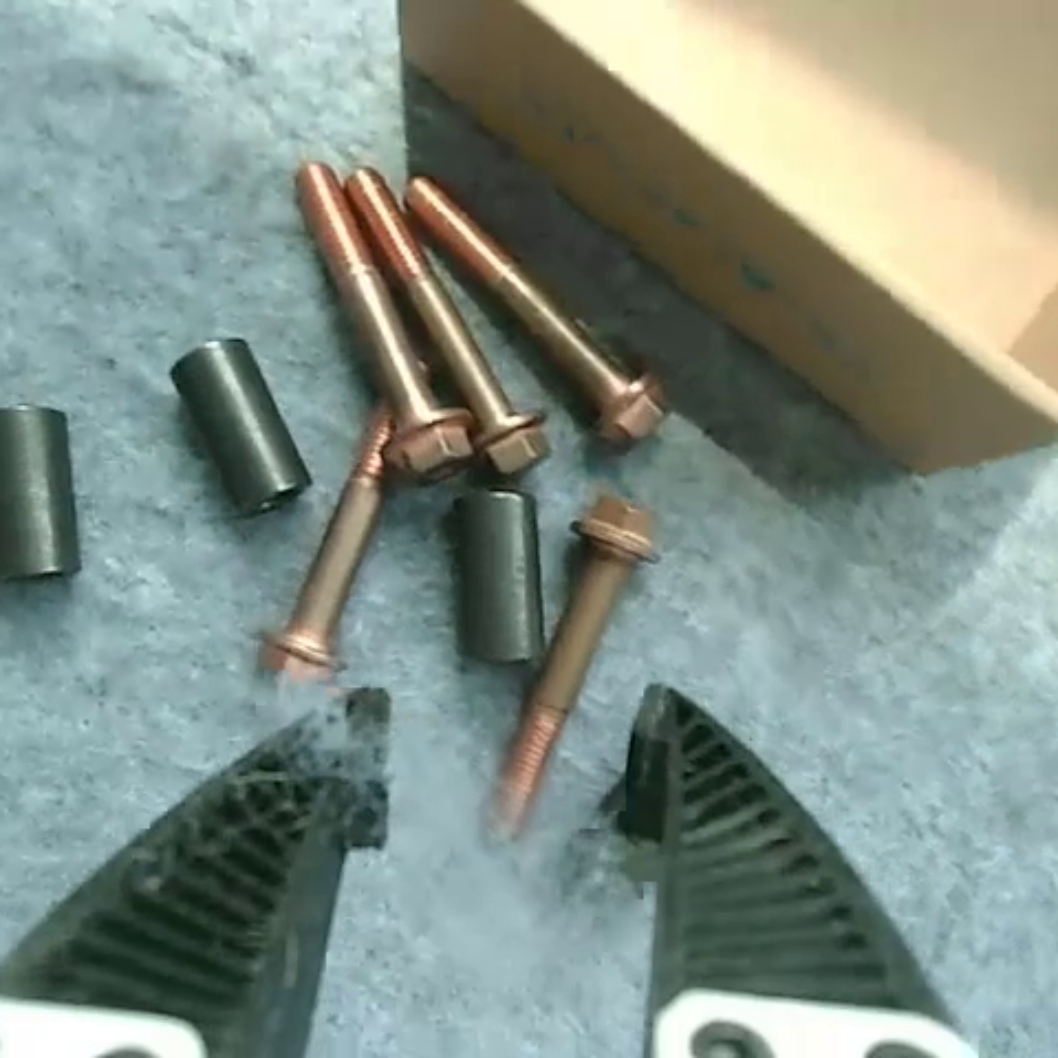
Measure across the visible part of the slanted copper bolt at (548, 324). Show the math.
Physical size ≈ 7.6 cm
Endpoints: (408, 184), (654, 430)
Size in the image = √((654 − 408)² + (430 − 184)²) = 348 px
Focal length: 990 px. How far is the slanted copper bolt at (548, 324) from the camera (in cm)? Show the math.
Distance = focal length × physical size / size in the image = 990 × 7.6 / 348 = 21.6 cm
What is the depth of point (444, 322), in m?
0.21
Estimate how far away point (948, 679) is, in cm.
22.4
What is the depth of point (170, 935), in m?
0.09
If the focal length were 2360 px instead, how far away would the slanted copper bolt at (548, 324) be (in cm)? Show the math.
Distance = focal length × physical size / size in the image = 2360 × 7.6 / 348 = 51.5 cm
